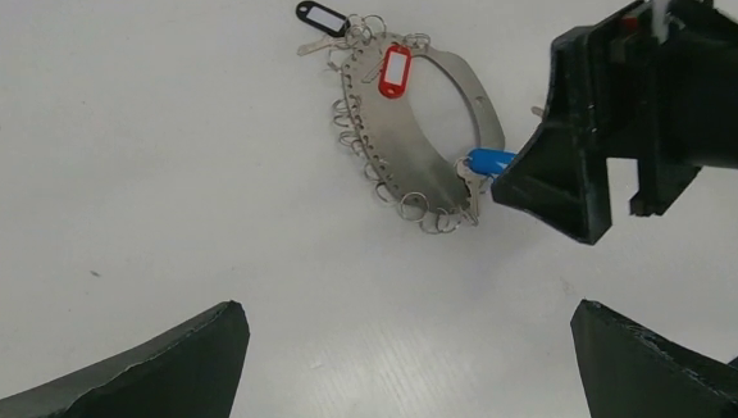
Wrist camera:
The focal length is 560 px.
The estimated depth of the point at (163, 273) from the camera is 39 cm.
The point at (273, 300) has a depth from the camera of 40 cm.
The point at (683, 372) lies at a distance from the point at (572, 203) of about 20 cm.
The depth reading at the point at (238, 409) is 37 cm.
